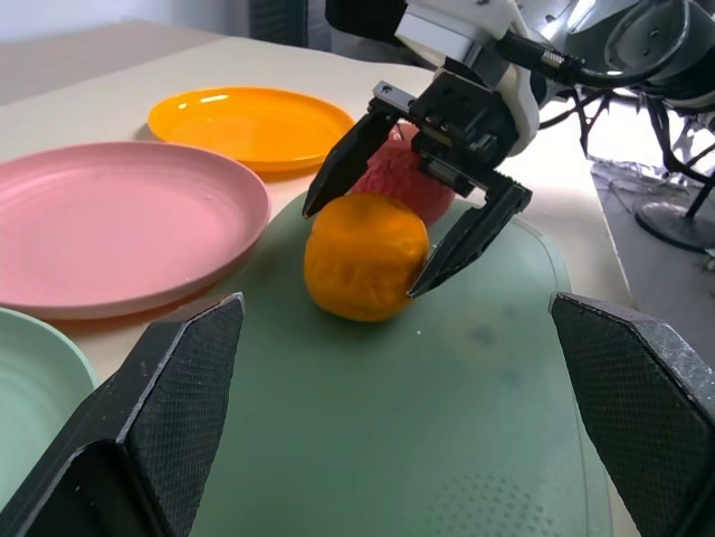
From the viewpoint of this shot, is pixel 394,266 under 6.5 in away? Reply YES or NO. NO
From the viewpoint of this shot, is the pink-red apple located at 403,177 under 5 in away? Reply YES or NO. NO
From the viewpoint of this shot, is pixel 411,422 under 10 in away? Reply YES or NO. YES
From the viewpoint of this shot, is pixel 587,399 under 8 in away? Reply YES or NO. YES
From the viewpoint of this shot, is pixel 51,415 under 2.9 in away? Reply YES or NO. NO
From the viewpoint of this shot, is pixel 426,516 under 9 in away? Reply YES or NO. YES
